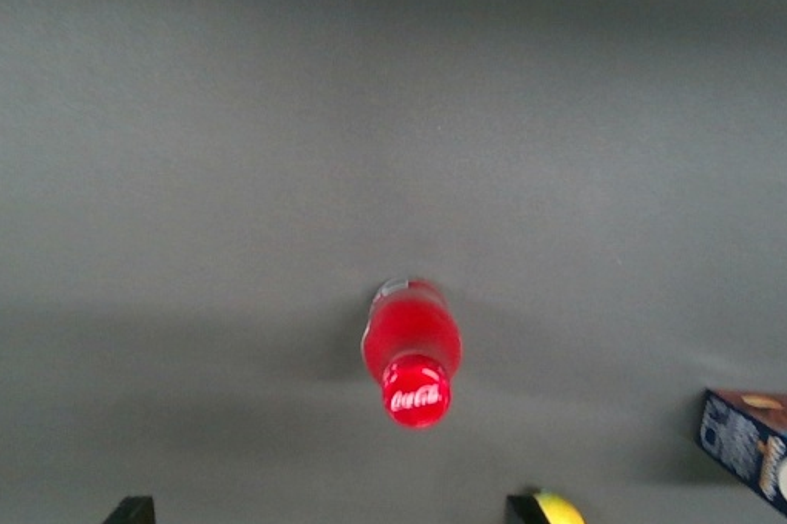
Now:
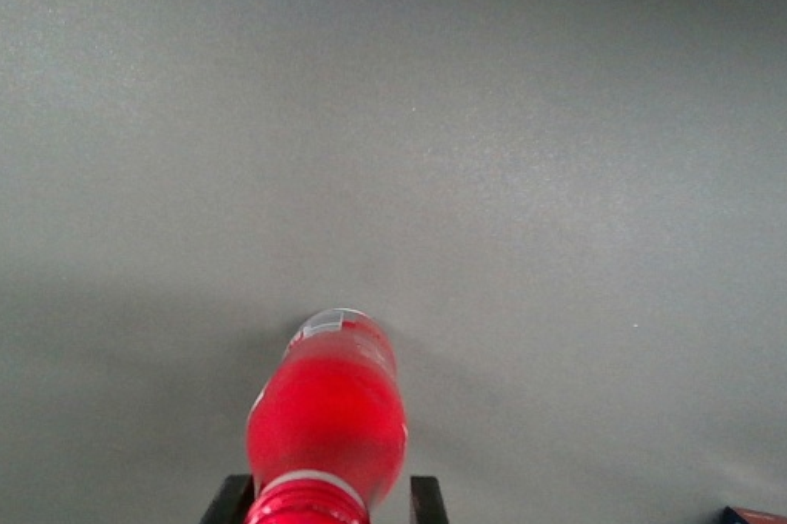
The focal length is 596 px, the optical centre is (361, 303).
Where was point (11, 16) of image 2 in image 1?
[155, 102]
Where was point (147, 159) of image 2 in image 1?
[257, 188]
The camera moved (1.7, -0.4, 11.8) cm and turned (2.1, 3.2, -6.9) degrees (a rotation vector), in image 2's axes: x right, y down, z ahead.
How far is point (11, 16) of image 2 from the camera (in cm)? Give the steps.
Match in image 1: (155, 102)
Lens distortion: small
With the camera's turn undone = (155, 102) rotated by (-2.1, -3.2, 6.9) degrees = (145, 97)
Shift in x = 145 - 11 = 134 px
Pixels from centre = 145 - 361 = -216 px
Depth = (focal length * move right - pixels from centre * move ahead) / shift = (596 * 1.7 - (-216) * 11.8) / 134 = (1013.2 - (-2548.8)) / 134 = 3562 / 134 = 26.6 cm
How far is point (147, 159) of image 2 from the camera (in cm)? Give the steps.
Match in image 1: (257, 188)
Lens distortion: small
With the camera's turn undone = (257, 188) rotated by (-2.1, -3.2, 6.9) degrees = (237, 196)
Shift in x = 237 - 147 = 90 px
Pixels from centre = 237 - 361 = -124 px
Depth = (focal length * move right - pixels from centre * move ahead) / shift = (596 * 1.7 - (-124) * 11.8) / 90 = (1013.2 - (-1463.2)) / 90 = 2476.4 / 90 = 27.5 cm
